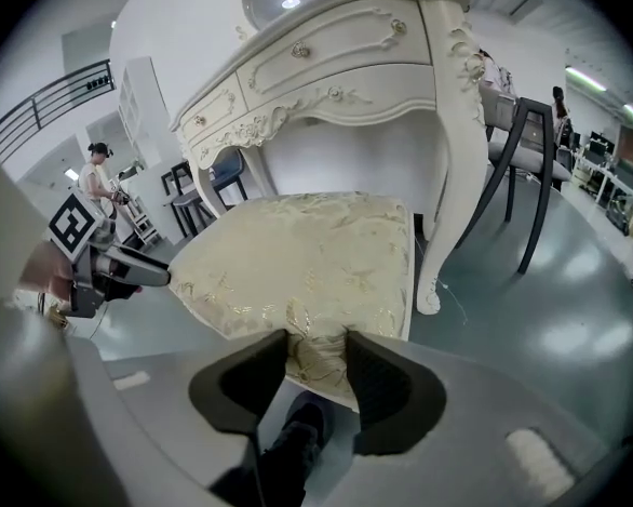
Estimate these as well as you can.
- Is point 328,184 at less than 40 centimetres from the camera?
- No.
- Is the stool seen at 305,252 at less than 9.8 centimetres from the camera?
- No.
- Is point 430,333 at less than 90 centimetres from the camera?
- Yes.
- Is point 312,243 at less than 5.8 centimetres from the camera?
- No.
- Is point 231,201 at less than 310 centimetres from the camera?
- Yes.
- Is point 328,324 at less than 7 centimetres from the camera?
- No.
